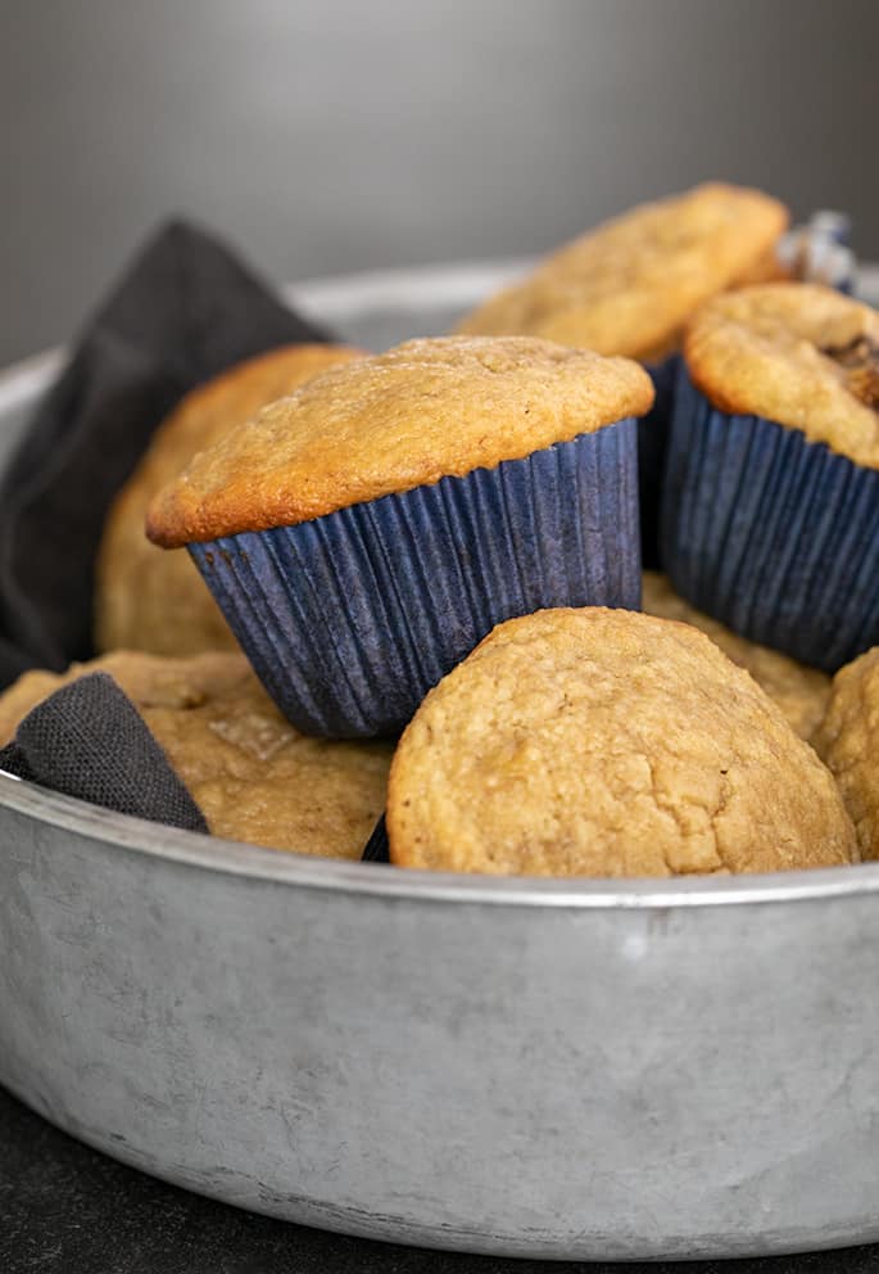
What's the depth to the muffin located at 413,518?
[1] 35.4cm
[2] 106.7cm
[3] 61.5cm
1
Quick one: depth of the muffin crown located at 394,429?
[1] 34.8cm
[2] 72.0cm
1
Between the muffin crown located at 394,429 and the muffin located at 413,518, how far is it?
1.4cm
